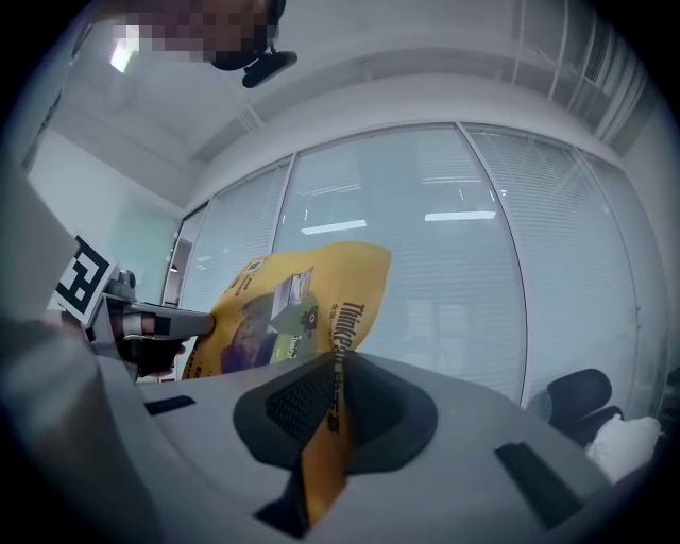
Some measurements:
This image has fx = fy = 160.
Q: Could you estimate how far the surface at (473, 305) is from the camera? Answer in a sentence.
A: The surface at (473, 305) has a depth from the camera of 0.429 m.
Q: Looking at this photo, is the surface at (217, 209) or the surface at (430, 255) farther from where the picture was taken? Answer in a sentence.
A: Looking at the surface at (217, 209) and the surface at (430, 255), the one further back is the surface at (217, 209).
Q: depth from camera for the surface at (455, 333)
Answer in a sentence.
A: The estimated depth of the surface at (455, 333) from the camera is 0.426 m.
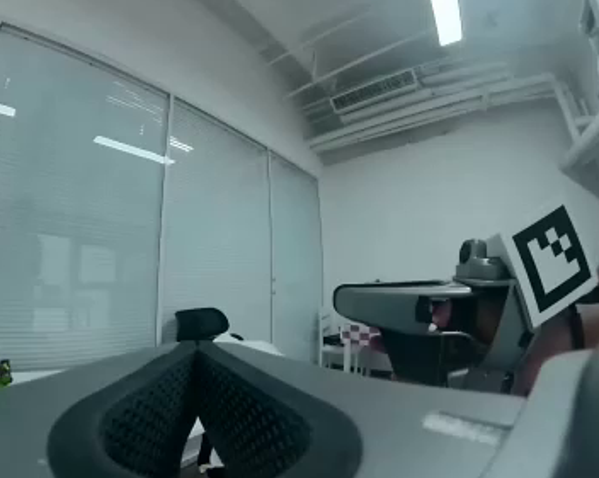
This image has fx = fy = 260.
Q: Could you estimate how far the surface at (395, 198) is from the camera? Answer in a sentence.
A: The surface at (395, 198) has a depth from the camera of 2.989 m.
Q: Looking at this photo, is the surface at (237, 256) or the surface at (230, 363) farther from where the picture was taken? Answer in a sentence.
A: Looking at the surface at (237, 256) and the surface at (230, 363), the one further back is the surface at (237, 256).
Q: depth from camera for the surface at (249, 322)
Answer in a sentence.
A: The estimated depth of the surface at (249, 322) from the camera is 1.790 m.
